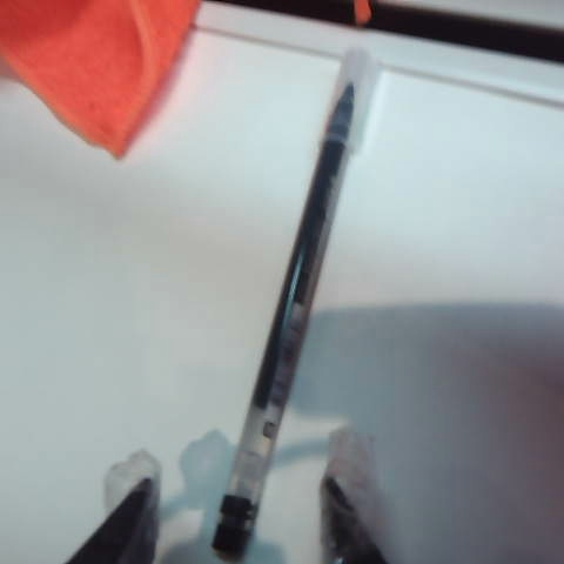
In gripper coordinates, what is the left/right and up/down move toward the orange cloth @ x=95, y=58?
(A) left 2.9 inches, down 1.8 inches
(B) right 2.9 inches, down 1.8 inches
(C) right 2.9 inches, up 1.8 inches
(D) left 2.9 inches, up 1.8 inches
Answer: D
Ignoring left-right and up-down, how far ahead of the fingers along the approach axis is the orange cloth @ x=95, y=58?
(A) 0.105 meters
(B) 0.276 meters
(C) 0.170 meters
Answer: C
